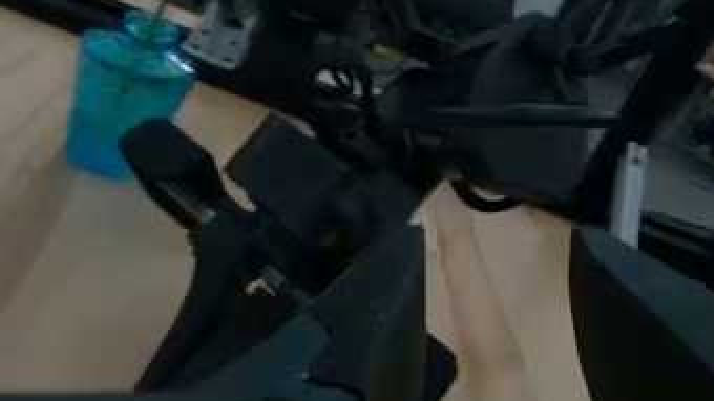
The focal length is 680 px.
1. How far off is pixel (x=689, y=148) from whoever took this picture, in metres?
4.496 m
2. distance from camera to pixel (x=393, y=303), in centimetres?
7.8 cm
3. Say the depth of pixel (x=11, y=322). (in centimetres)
32.7 cm
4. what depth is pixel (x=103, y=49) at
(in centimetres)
42.1 cm
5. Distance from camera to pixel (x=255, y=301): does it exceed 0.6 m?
nope
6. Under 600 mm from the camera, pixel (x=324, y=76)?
nope
